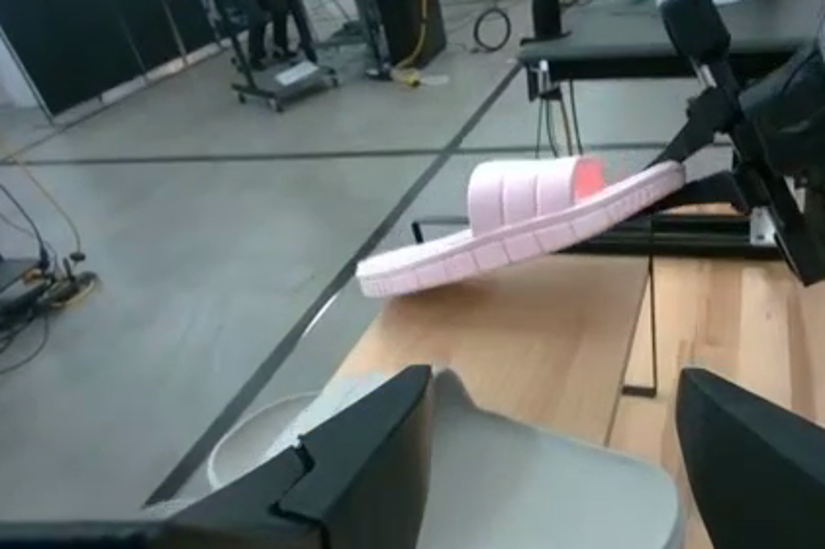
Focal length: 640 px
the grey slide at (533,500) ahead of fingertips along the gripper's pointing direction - 15.6 centimetres.
